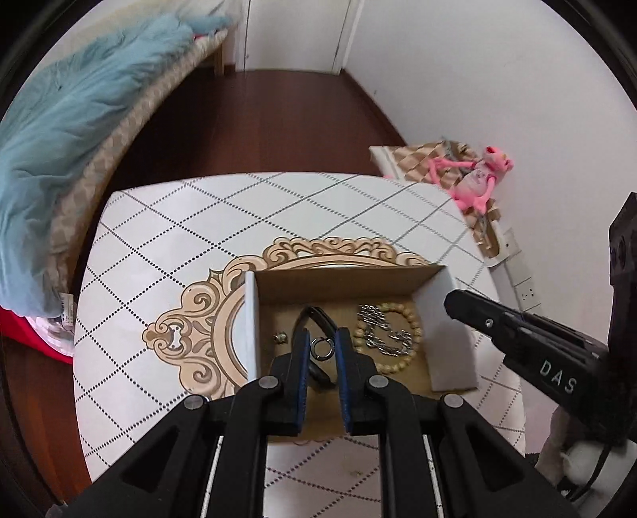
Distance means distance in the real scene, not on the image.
[request] Calculate the distance from the spot at <406, 260> to the spot at <196, 403>. No need to be exact. Say it as you would aloud.
[reply] eleven inches
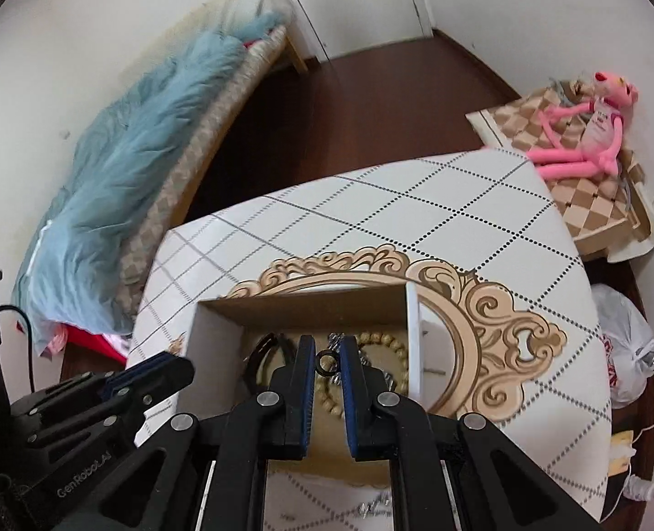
[request] Calculate the distance from the spot at <537, 422> to the spot at <246, 330>. No need to be exact. Say it as you would aloud.
[reply] eleven inches
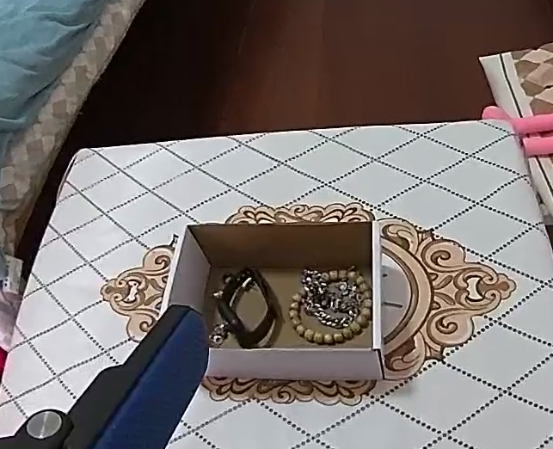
[request] Calculate the distance from the spot at <459, 294> to the spot at <318, 409>. No need to be exact. Say it as you would aloud.
[reply] seven inches
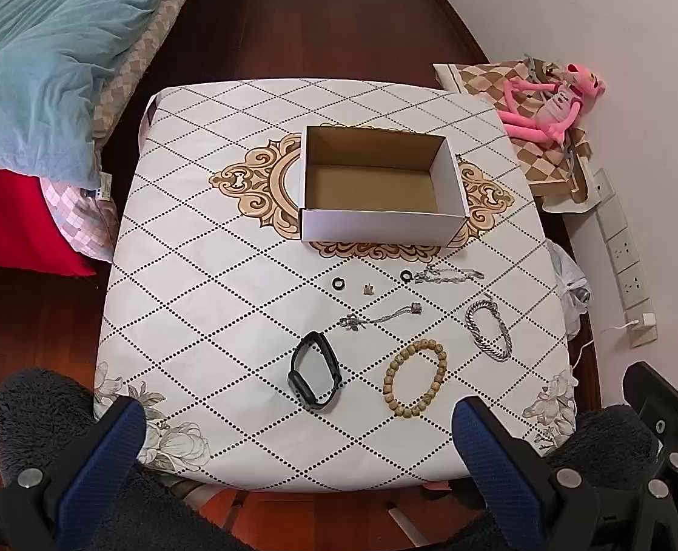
[request] Calculate the distance from the spot at <144, 153> to the spot at <186, 323>. No need to be exact. Say it as you would aloud.
[reply] eleven inches
